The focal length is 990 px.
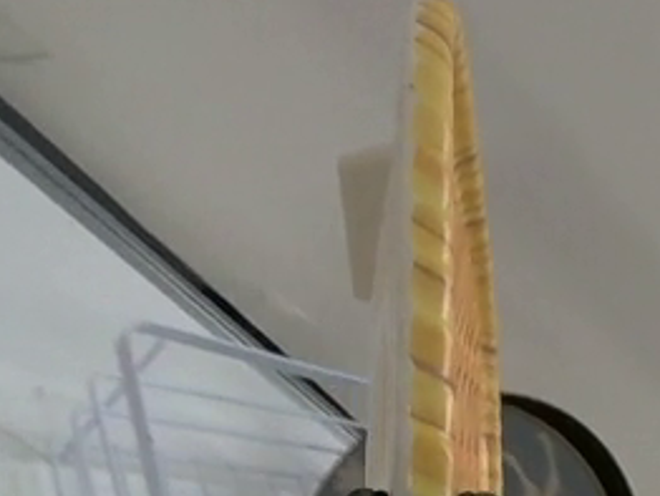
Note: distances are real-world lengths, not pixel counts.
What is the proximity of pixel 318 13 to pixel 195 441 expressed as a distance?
285mm

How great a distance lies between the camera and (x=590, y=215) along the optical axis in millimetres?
691

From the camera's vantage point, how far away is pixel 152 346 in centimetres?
67.6

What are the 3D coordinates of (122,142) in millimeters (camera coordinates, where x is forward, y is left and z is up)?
(719, 140, 70)

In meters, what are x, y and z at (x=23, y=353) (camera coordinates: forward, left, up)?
(0.597, 0.177, -0.063)

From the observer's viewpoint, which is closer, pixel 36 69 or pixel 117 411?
pixel 117 411

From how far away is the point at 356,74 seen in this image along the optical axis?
2.195 ft

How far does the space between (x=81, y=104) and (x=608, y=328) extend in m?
0.407

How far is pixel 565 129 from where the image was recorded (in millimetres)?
663

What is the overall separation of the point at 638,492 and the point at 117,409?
45.2 centimetres

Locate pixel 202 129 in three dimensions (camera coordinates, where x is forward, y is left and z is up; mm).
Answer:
(706, 84, 78)

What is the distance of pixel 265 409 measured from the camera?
73.0cm

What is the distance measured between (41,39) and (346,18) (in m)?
0.200

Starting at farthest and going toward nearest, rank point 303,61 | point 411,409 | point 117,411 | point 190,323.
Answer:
point 190,323, point 303,61, point 117,411, point 411,409

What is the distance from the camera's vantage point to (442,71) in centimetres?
16.1

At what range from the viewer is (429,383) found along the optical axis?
0.439 ft

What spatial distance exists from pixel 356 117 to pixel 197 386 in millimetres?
213

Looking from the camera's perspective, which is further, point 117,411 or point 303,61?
point 303,61

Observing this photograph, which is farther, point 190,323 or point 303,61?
point 190,323

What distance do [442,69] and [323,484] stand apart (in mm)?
533

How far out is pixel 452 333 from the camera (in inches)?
5.61

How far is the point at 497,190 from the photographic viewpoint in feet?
2.272

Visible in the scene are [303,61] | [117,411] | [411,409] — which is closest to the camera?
[411,409]
